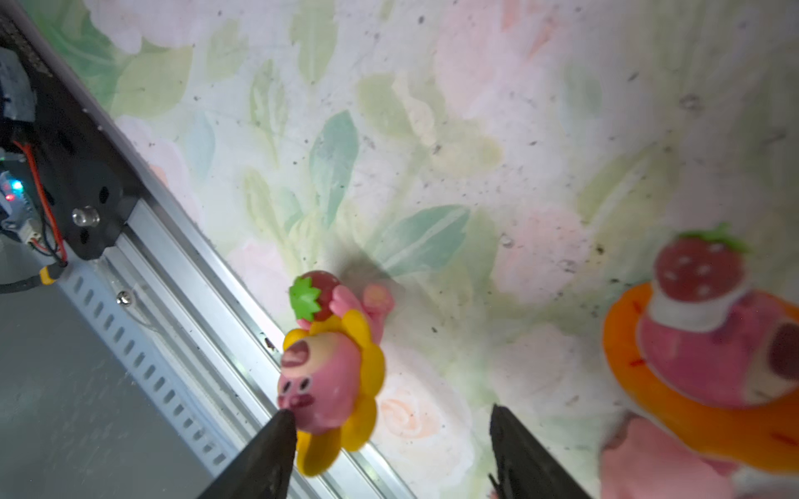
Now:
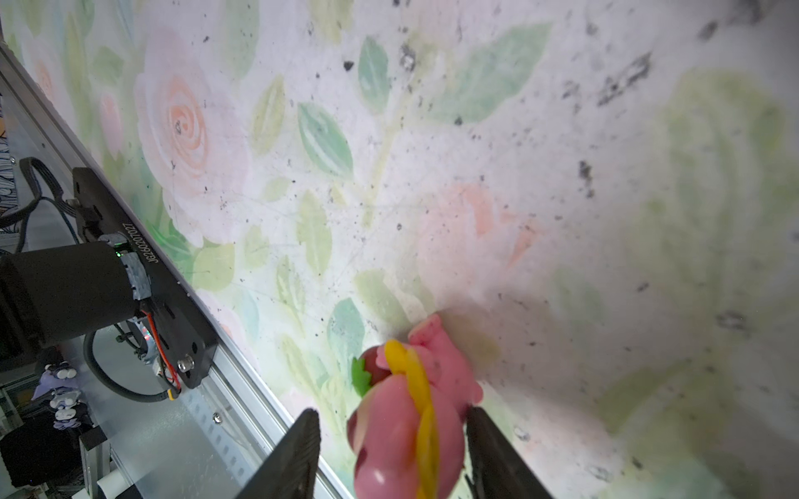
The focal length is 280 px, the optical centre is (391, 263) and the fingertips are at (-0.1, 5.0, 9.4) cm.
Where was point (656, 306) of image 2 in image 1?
[640, 94]
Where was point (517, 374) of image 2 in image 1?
[514, 177]
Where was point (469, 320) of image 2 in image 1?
[478, 124]
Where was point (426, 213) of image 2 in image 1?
[453, 4]
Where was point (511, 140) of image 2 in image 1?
out of view
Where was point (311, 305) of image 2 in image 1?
[294, 123]
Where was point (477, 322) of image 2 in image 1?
[486, 125]
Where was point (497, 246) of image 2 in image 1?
[519, 40]
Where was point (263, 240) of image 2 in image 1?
[240, 40]
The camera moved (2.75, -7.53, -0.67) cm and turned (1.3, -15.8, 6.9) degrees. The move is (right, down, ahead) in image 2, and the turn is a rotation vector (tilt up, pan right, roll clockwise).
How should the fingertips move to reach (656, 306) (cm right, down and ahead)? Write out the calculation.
Match in image 1: (640, 94)
Lens distortion: small
With the camera's turn undone = (640, 94) rotated by (-1.3, 15.8, -6.9) degrees = (787, -1)
Disparity in y = -1 − 306 = -307 px
Pixels from centre = -1 − 263 = -264 px
Depth = (focal length × move down − pixels from centre × move ahead) / disparity = (280 × (-7.53) − (-264) × (-0.67)) / (-307) = (-2108.4 − 176.88) / (-307) = -2285.28 / (-307) = 7.4 cm
Right of the camera = (x − centre x) × depth / focal length = (656 − 391) × 7.4 / 280 = 7.0 cm
Down from the camera = (y − centre y) × depth / focal length = (306 − 263) × 7.4 / 280 = 1.1 cm
Offset = (right, down, depth) − fingertips = (7.0, 1.1, 7.4) − (-0.1, 5.0, 9.4) = (7.1, -3.9, -2.0) cm
Between the fingers? no
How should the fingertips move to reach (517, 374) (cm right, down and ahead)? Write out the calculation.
Match in image 1: (514, 177)
Lens distortion: small
With the camera's turn undone = (514, 177) rotated by (-1.3, 15.8, -6.9) degrees = (606, 148)
Disparity in y = 148 − 374 = -226 px
Pixels from centre = 148 − 263 = -115 px
Depth = (focal length × move down − pixels from centre × move ahead) / disparity = (280 × (-7.53) − (-115) × (-0.67)) / (-226) = (-2108.4 − 77.05) / (-226) = -2185.45 / (-226) = 9.7 cm
Right of the camera ≈ 4.4 cm
Down from the camera ≈ 3.6 cm
Offset = (right, down, depth) − fingertips = (4.4, 3.6, 9.7) − (-0.1, 5.0, 9.4) = (4.5, -1.4, 0.3) cm
Between the fingers? maybe
